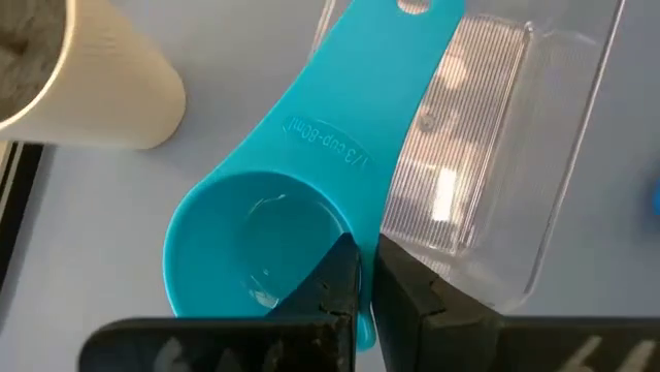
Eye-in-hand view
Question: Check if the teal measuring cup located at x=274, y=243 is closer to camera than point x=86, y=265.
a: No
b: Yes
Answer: b: Yes

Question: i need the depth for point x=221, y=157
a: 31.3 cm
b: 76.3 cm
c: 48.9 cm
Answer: a: 31.3 cm

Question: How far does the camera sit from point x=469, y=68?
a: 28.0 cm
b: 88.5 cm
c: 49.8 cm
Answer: a: 28.0 cm

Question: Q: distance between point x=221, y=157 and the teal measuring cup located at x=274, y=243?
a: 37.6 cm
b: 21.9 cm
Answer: b: 21.9 cm

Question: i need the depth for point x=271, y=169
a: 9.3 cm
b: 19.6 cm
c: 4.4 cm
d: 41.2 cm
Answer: a: 9.3 cm

